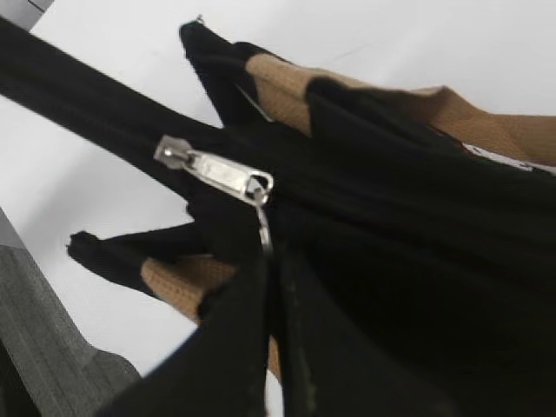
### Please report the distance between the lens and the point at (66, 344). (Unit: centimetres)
Its depth is about 128.4 centimetres.

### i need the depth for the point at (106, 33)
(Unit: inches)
About 18.2 inches.

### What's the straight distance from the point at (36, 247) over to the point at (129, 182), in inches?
Estimated: 4.9 inches.

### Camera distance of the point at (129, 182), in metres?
0.398 metres, roughly.

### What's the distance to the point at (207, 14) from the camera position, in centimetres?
That's 40.8 centimetres.

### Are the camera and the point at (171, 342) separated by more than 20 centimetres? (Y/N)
Y.

